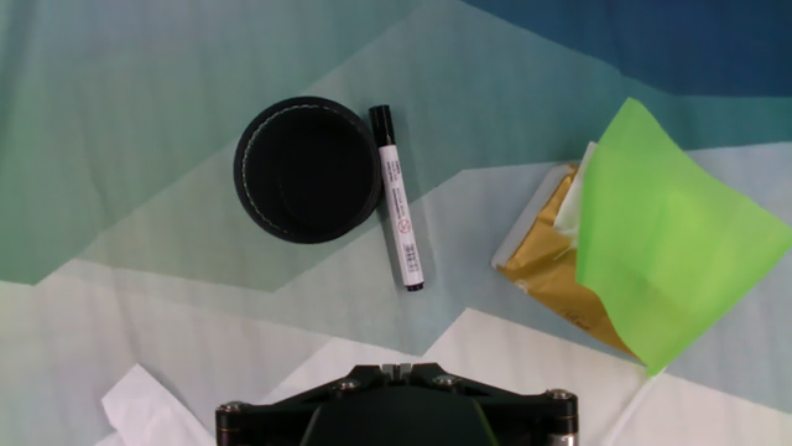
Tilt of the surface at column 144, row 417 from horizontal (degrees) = 11
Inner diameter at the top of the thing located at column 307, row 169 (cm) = 8.1
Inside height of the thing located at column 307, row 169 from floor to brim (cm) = 9.2
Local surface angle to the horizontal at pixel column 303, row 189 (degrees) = 1
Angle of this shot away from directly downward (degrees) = 1
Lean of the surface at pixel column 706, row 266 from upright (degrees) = 79
